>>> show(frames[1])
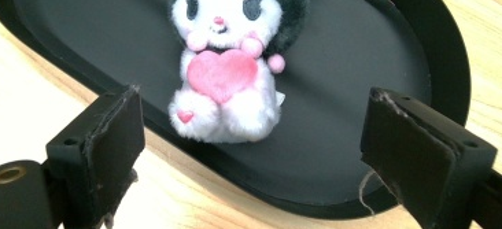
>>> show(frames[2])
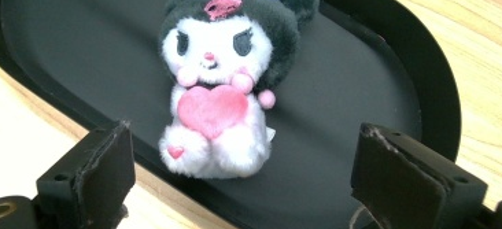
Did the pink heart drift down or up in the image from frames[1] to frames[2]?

Down

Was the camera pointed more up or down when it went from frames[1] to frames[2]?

Up

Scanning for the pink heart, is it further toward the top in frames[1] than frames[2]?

Yes

